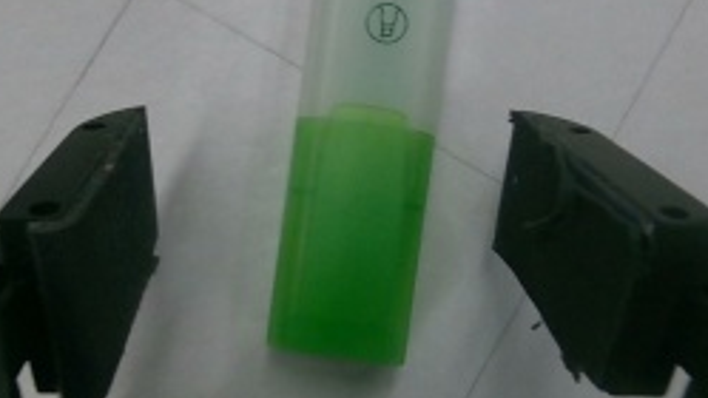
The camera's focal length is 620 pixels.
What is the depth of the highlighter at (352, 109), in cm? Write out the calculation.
Physical size ≈ 2.3 cm
Edge pixels: (303, 102), (436, 121)
Size in pixels = sqrt((436 - 303)^2 + (121 - 102)^2) = 134 px
Depth = focal length * physical size / size in pixels = 620 * 2.3 / 134 = 10.6 cm
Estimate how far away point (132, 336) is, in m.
0.117
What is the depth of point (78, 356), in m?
0.079
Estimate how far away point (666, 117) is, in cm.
11.6
